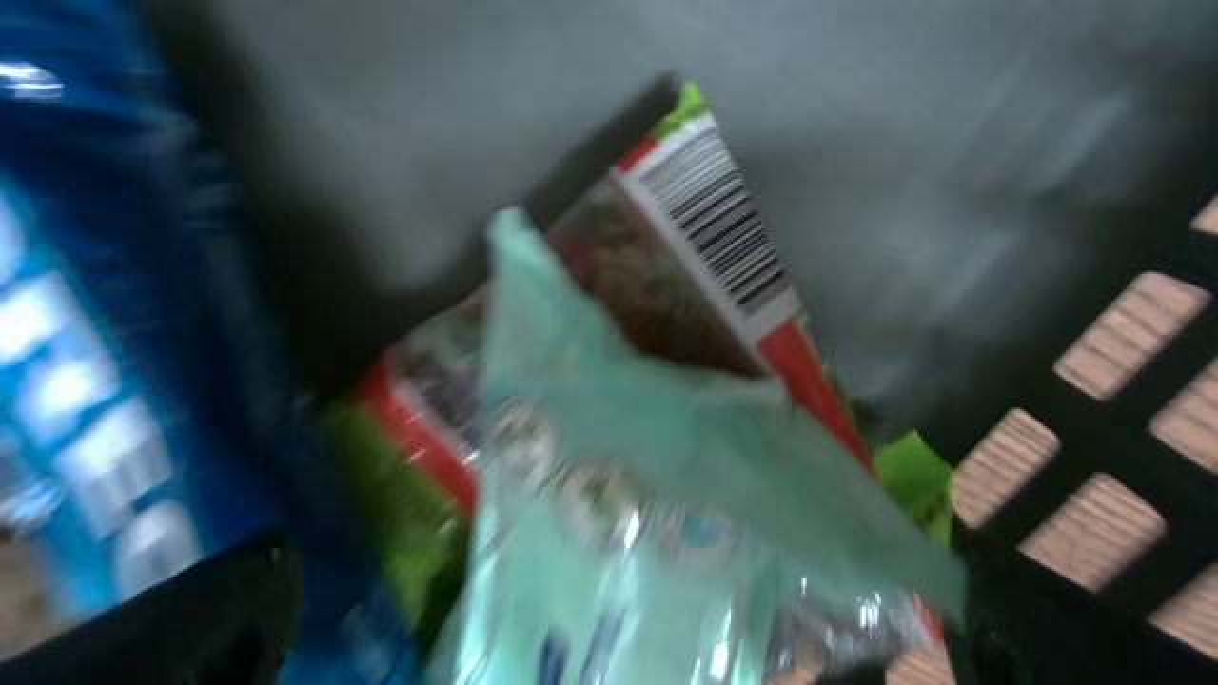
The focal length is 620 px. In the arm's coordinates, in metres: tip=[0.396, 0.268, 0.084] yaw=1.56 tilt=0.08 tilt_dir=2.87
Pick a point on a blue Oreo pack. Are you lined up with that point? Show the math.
Blue Oreo pack: pixel (162, 459)
Where the gripper would land: (604, 513)
Error right in the image ≈ -0.076 m
Error up in the image ≈ 0.008 m
Image right, in the arm's axes = (cos(yaw), sin(yaw)) = (cos(1.56), sin(1.56)) = (0.011, 1.000)
Image up, in the arm's axes = (-sin(yaw), cos(yaw)) = (-1.000, 0.011)
Move = error right × image right + error up × image up = -0.076 × (0.011, 1.000) + 0.008 × (-1.000, 0.011) = (-0.009, -0.076) m
Target = tip + move = (0.396, 0.268) + (-0.009, -0.076) = (0.387, 0.192) m
Length of the move = √((-0.009)² + (-0.076)²) = 0.077 m
Lined up (within 0.02 m)? 0.077 ≥ 0.02, so no
